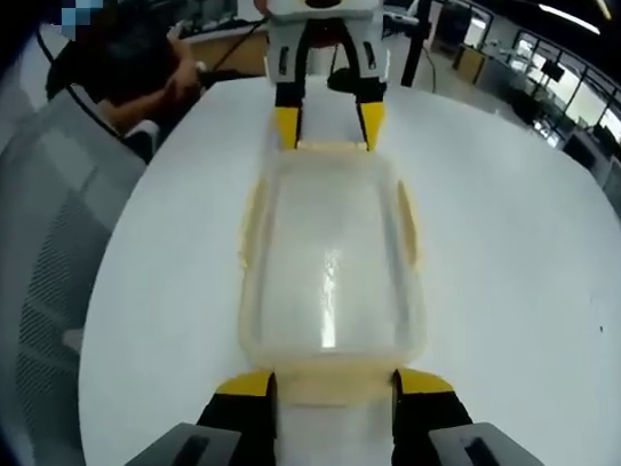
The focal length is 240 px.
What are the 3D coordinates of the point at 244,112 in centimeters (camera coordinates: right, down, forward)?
(-9.7, -17.2, 30.7)

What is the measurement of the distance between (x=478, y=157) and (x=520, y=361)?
275 millimetres

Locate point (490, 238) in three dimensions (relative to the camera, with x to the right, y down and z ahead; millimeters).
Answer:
(177, 1, 192)

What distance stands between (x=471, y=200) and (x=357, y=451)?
256mm

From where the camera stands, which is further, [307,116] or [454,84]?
[454,84]

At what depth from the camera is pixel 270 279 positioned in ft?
0.533

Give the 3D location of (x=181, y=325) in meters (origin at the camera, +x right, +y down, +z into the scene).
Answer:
(-0.093, 0.062, 0.144)

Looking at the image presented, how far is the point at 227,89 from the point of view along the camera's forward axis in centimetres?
37.1

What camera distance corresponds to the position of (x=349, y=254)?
0.158 m

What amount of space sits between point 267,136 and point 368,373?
0.848ft

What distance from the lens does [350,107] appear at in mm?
320

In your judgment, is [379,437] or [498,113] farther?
[498,113]

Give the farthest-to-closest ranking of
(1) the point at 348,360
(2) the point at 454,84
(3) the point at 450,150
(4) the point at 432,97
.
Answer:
(2) the point at 454,84
(4) the point at 432,97
(3) the point at 450,150
(1) the point at 348,360

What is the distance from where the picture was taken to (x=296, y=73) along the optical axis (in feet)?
0.565

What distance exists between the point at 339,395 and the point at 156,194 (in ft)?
0.809

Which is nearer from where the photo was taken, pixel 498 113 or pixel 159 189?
pixel 159 189

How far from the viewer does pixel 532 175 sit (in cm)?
27.6

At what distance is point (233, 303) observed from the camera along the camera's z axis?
0.156m

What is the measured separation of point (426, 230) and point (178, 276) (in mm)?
207

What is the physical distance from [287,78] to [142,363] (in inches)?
9.78

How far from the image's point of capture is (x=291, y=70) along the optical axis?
0.558 feet

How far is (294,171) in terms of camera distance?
0.653 feet

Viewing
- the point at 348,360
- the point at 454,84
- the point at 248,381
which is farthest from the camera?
the point at 454,84
